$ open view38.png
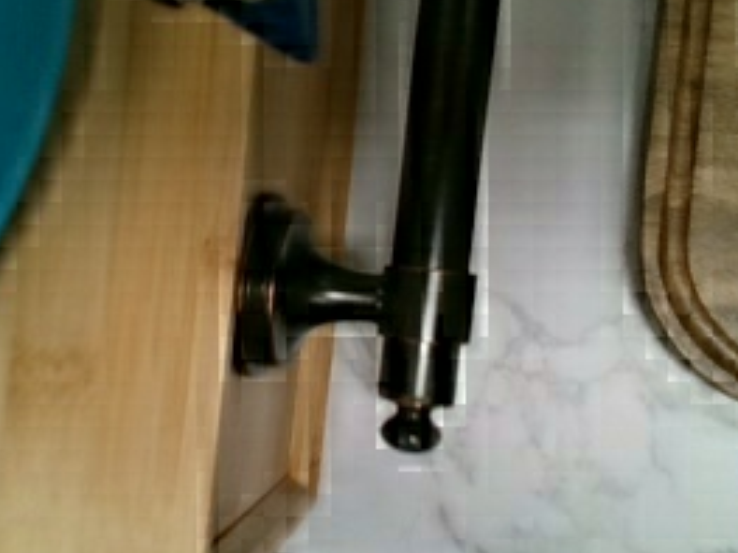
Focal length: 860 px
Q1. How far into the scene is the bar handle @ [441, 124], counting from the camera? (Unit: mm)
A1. 228

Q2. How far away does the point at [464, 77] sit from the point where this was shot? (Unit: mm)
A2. 227

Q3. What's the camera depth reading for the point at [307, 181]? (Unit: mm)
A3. 270

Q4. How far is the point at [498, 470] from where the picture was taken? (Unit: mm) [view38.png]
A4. 314

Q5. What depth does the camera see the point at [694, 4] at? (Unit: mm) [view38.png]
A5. 288

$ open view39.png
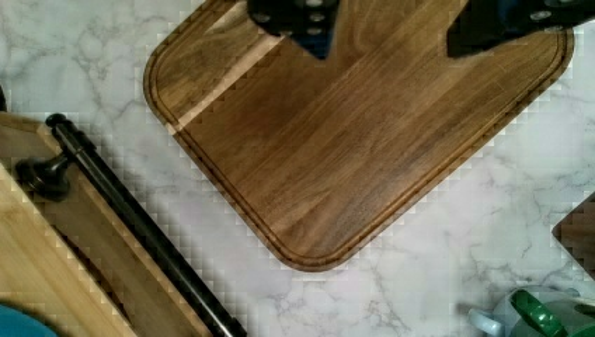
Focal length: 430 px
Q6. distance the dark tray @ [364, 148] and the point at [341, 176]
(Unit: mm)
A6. 38

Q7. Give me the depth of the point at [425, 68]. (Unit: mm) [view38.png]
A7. 230

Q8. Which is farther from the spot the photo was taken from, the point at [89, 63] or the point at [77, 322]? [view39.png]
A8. point at [89, 63]

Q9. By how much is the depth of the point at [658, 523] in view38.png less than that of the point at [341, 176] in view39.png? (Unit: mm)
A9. 148

